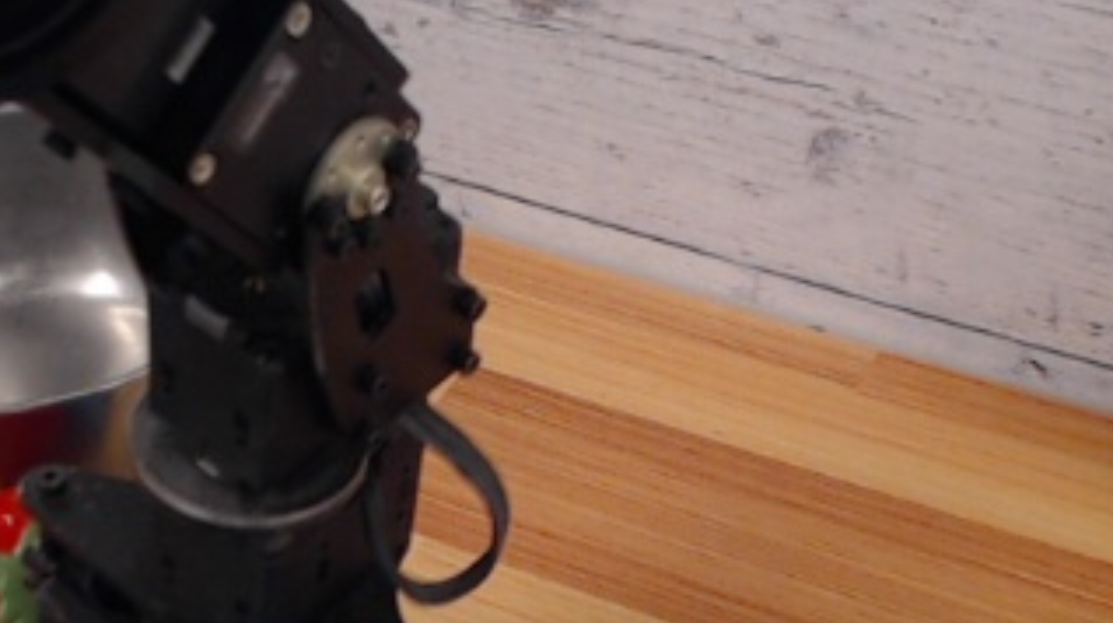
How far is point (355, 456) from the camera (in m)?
0.35
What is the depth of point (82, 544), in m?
0.39
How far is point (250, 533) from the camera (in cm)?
34.3
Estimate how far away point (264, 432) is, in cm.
33.2
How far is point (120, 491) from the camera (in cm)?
40.2
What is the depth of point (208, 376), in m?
0.33
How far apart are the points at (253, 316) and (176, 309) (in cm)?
1.4
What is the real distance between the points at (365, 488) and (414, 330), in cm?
4.5
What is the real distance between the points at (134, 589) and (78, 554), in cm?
1.5
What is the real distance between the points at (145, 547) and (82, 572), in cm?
1.7
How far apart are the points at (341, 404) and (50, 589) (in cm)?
10.0
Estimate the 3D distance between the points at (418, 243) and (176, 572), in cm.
8.4
